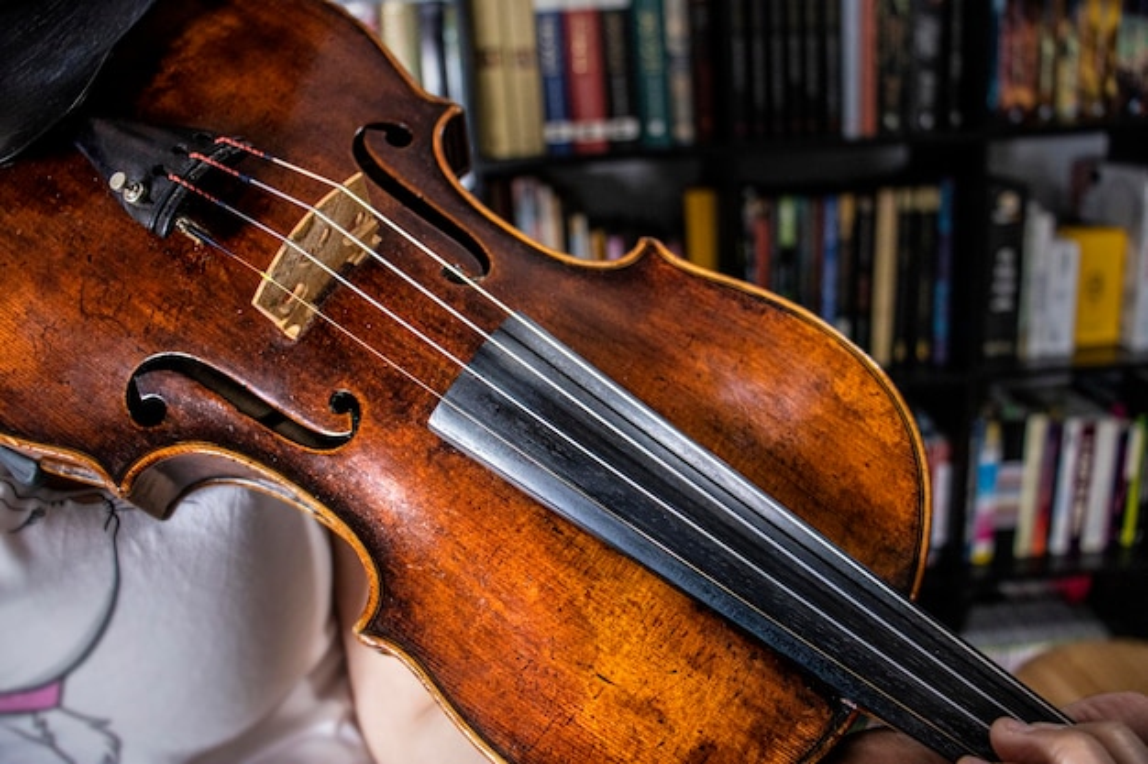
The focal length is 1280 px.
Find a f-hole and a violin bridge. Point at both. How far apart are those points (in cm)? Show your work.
F-hole: pixel (241, 402), depth ≈ 33.2 cm
Violin bridge: pixel (316, 257), depth ≈ 33.5 cm
Difference in the image plane ≈ 4.2 cm
Depth difference = 33.5 - 33.2 = 0.3 cm
Distance = sqrt(difference in the image plane^2 + depth difference^2) = sqrt(4.2^2 + 0.3^2) = 4.2 cm
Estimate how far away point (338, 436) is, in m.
0.33
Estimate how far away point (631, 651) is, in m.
0.30
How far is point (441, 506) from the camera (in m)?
0.32
